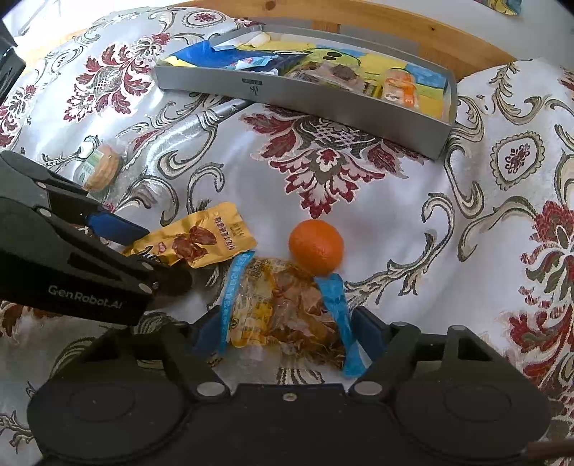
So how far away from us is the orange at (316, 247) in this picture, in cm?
I'd estimate 16.9 centimetres.

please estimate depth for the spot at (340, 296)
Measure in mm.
Around 144 millimetres.

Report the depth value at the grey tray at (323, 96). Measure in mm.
Its depth is about 202 millimetres.

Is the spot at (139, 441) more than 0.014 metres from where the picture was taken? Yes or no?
yes

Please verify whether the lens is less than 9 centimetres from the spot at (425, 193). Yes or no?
no

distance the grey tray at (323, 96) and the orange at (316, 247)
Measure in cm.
roughly 13.3 centimetres

